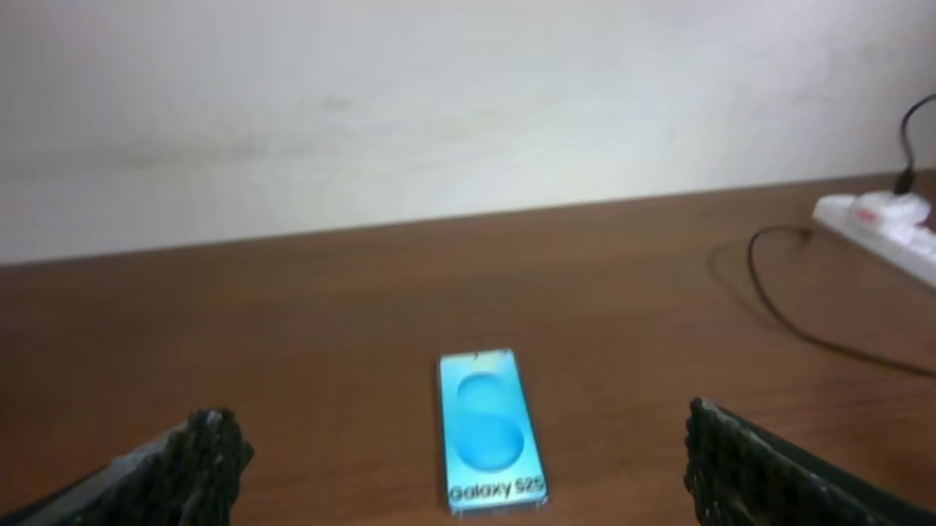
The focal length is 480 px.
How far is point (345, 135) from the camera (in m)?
0.60
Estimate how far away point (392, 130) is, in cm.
60.5
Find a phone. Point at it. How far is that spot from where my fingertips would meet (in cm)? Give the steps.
Where the fingertips would meet: pixel (464, 431), depth: about 9.5 cm
Phone: pixel (495, 479), depth: about 32.4 cm
Ahead = object depth - fingertip depth = 32.4 - 9.5 = 22.9 cm
Right of the fingertips: about 1.9 cm
Down from the fingertips: about 11.4 cm
Total distance = sqrt(ahead^2 + right^2 + down^2) = sqrt(22.9^2 + 1.9^2 + 11.4^2) = 25.7 cm
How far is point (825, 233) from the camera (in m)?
0.61
